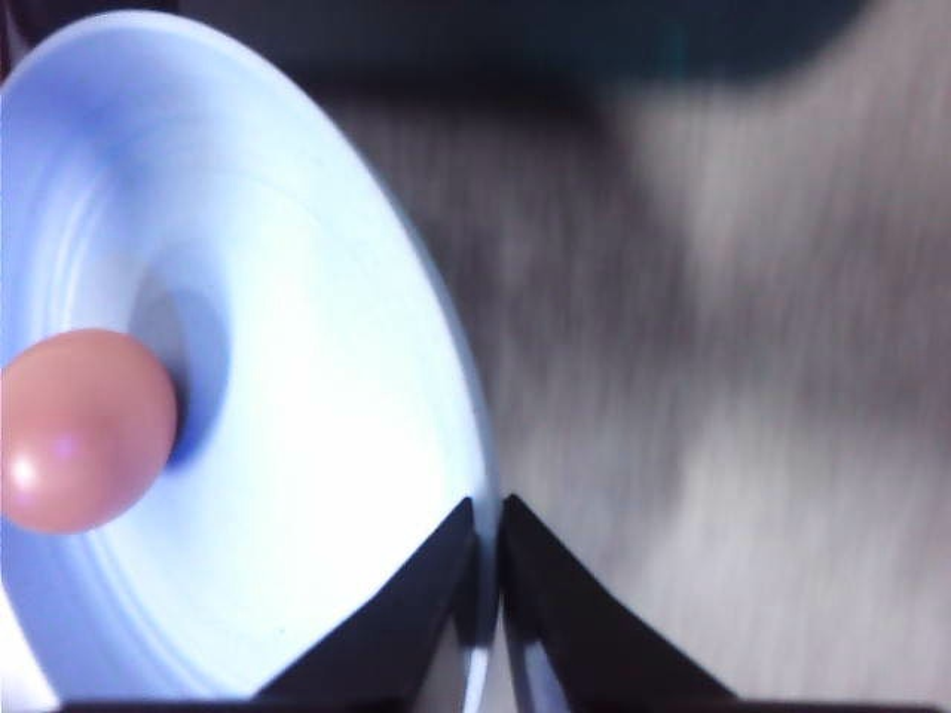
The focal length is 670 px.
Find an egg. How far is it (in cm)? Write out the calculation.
Position in the image: (86, 397)
Opposite edges: (88, 329), (88, 528)
Size in pixels = 528 - 329 = 199 px
Actual size ≈ 4.7 cm
Distance from the camera = focal length × actual size / size in pixels = 670 × 4.7 / 199 = 15.8 cm
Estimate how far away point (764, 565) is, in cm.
13.6
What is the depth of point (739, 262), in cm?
12.8
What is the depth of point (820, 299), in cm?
12.2
